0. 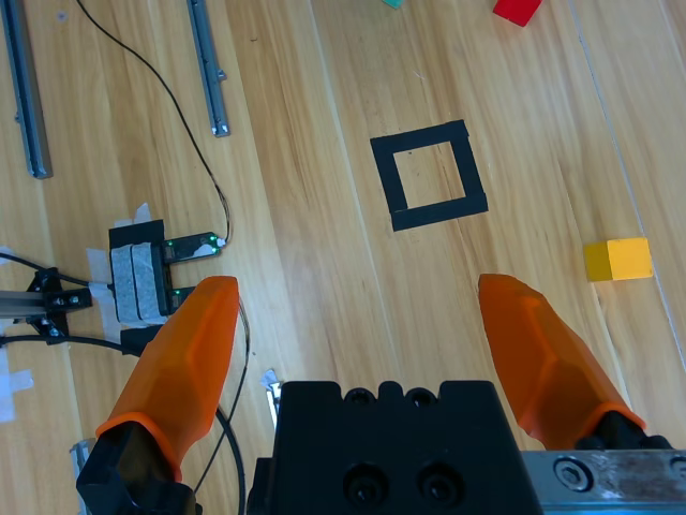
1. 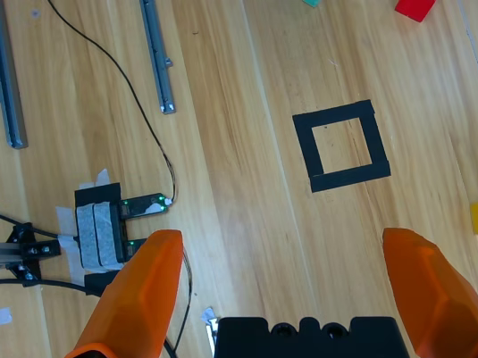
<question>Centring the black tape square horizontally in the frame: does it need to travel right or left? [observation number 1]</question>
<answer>left</answer>
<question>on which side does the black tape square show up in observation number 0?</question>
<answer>right</answer>
